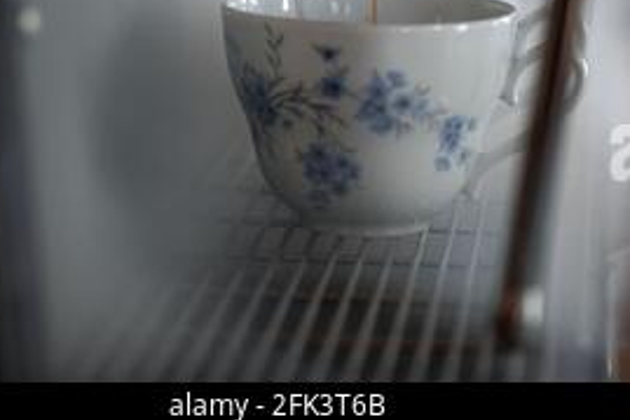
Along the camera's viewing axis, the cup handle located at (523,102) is 807 millimeters out.
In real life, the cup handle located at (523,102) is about 57 millimeters long.
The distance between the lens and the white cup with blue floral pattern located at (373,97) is 723 millimeters.
